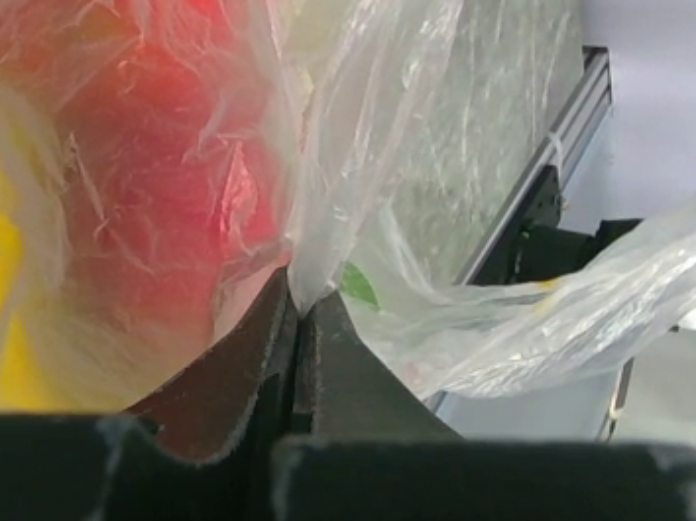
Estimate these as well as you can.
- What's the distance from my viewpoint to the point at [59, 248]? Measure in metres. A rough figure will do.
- Looking through the camera, the point at [59, 248] is about 0.22m away.
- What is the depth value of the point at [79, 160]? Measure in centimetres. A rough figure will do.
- In this image, the depth of the point at [79, 160] is roughly 22cm.
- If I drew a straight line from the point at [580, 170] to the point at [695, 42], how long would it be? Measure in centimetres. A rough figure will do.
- The segment joining the point at [580, 170] and the point at [695, 42] has a length of 17cm.
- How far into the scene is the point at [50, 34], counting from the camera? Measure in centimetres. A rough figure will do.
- The distance between the lens and the point at [50, 34] is 22cm.
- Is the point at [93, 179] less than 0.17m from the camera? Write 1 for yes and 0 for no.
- 0
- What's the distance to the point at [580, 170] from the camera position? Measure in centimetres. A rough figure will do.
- The depth of the point at [580, 170] is 82cm.
